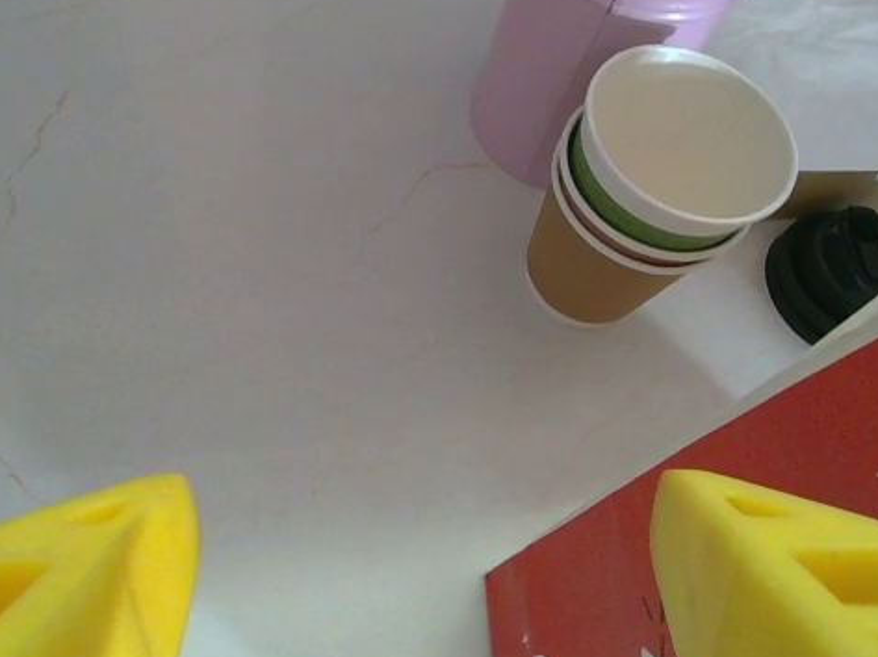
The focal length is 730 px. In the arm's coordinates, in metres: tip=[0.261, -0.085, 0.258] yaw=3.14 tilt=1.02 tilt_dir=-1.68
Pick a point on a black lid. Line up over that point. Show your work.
Black lid: pixel (834, 258)
Where the gripper would land: (326, 638)
Gap right in the picture ≈ 0.264 m
Gap up in the picture ≈ 0.178 m
Picture right, in the arm's axes = (cos(yaw), sin(yaw)) = (cos(3.14), sin(3.14)) = (-1.000, 0.002)
Picture up, in the arm's axes = (-sin(yaw), cos(yaw)) = (-0.002, -1.000)
Move = gap right · picture right + gap up · picture up = 0.264 · (-1.000, 0.002) + 0.178 · (-0.002, -1.000) = (-0.264, -0.177) m
New position = tip + move = (0.261, -0.085) + (-0.264, -0.177) = (-0.003, -0.262) m
Length of the move = √((-0.264)² + (-0.177)²) = 0.318 m
Lined up before moving (within 0.02 m)? 0.318 ≥ 0.02, so no
